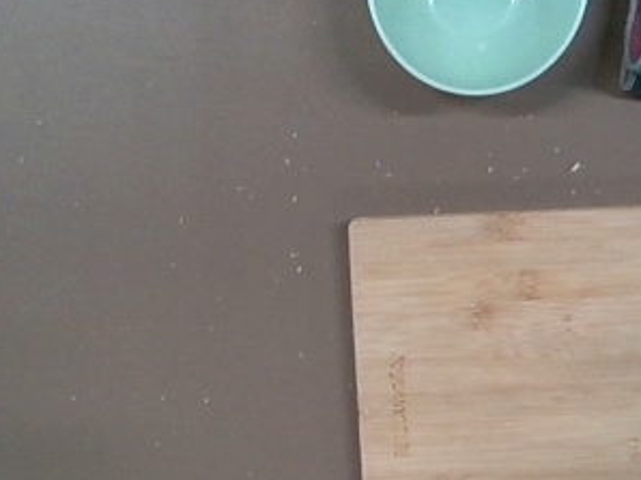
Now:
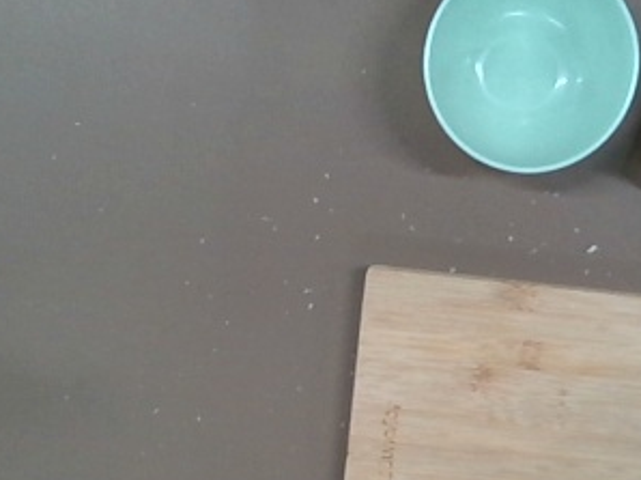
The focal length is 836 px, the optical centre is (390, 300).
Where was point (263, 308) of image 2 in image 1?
[252, 279]
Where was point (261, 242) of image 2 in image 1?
[239, 212]
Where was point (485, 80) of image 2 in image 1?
[437, 10]
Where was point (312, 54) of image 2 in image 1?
[260, 13]
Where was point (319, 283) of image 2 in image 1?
[304, 244]
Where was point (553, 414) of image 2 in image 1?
[561, 342]
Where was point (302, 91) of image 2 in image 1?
[256, 52]
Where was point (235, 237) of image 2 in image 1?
[213, 211]
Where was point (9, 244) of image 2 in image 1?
out of view
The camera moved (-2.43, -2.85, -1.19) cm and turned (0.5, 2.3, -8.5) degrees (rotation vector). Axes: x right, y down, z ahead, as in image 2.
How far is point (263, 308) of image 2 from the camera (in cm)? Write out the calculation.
In image 1: (252, 279)
Lens distortion: small
With the camera's turn undone = (252, 279) rotated by (-0.5, -2.3, 8.5) degrees = (222, 263)
Disparity in y = 263 - 308 = -45 px
Pixels from centre = 263 - 300 = -37 px
Depth = (focal length * move down - pixels from centre * move ahead) / disparity = (836 * (-2.85) - (-37) * (-1.19)) / (-45) = (-2382.6 - 44.03) / (-45) = -2426.63 / (-45) = 53.9 cm
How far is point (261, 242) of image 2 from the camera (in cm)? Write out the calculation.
In image 1: (239, 212)
Lens distortion: small
With the camera's turn undone = (239, 212) rotated by (-0.5, -2.3, 8.5) degrees = (219, 195)
Disparity in y = 195 - 242 = -47 px
Pixels from centre = 195 - 300 = -105 px
Depth = (focal length * move down - pixels from centre * move ahead) / disparity = (836 * (-2.85) - (-105) * (-1.19)) / (-47) = (-2382.6 - 124.95) / (-47) = -2507.55 / (-47) = 53.4 cm
